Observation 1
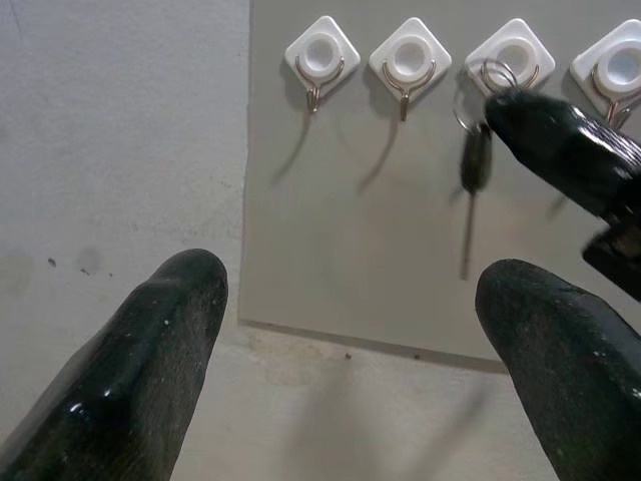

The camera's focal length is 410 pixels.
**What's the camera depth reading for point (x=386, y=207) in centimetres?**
Approx. 30.1 cm

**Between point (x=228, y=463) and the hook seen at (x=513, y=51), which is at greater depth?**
Point (x=228, y=463)

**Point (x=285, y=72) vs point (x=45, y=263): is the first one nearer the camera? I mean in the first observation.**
Yep

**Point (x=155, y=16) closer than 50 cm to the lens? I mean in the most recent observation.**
Yep

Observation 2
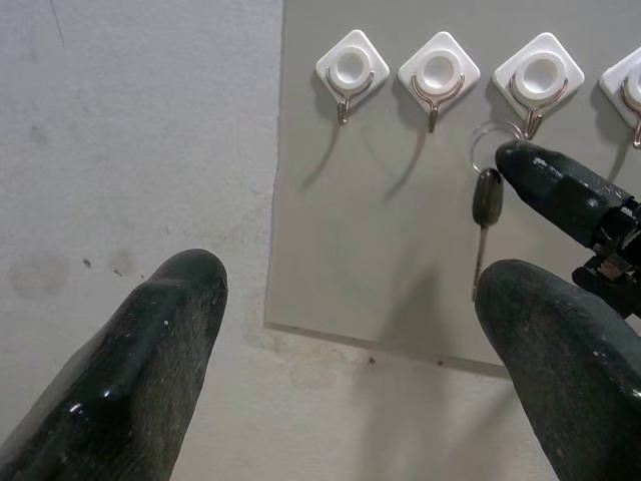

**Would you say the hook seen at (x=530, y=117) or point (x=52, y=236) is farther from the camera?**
Point (x=52, y=236)

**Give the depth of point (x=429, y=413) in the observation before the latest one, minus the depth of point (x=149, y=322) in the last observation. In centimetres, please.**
26.8 cm

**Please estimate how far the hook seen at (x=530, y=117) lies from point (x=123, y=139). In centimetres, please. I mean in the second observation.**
Approx. 32.9 cm

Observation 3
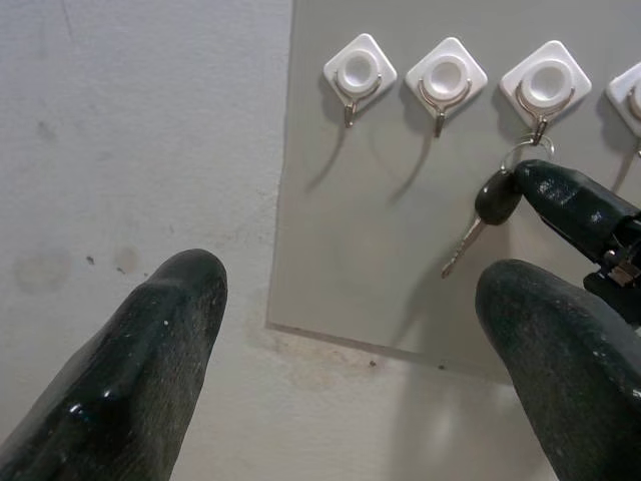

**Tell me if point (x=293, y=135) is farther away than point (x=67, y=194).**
Nope

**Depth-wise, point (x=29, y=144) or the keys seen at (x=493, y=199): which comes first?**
The keys seen at (x=493, y=199)

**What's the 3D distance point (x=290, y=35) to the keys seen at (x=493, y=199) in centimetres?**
Approx. 19.2 cm

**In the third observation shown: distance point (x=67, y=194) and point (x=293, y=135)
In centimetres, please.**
Approx. 23.6 cm

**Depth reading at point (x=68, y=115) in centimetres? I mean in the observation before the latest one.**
Approx. 36.7 cm

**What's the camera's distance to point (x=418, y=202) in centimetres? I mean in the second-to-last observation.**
Approx. 30.4 cm

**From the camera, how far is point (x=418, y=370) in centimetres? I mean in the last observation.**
Approx. 33.6 cm

